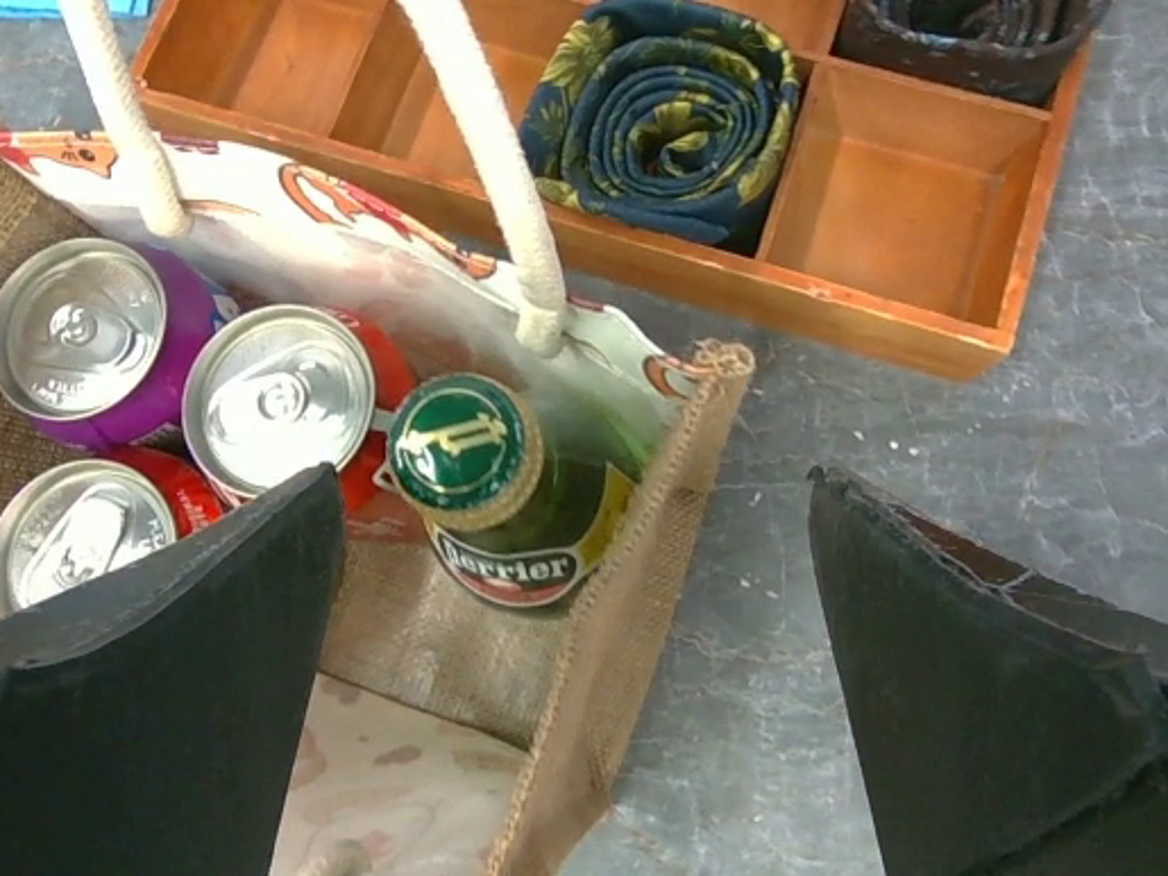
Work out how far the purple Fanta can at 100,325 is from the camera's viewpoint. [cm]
24.6

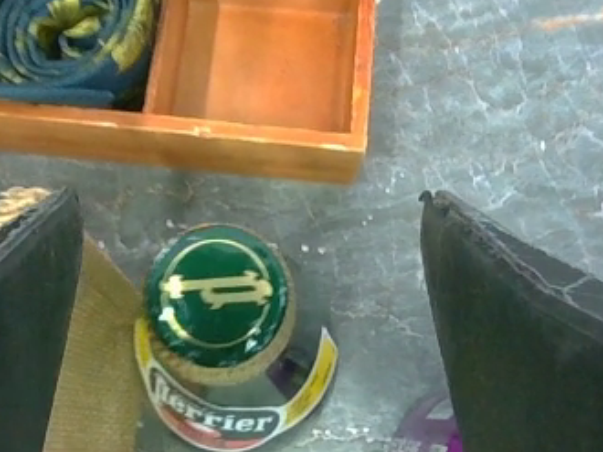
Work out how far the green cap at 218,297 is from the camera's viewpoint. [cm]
12.2

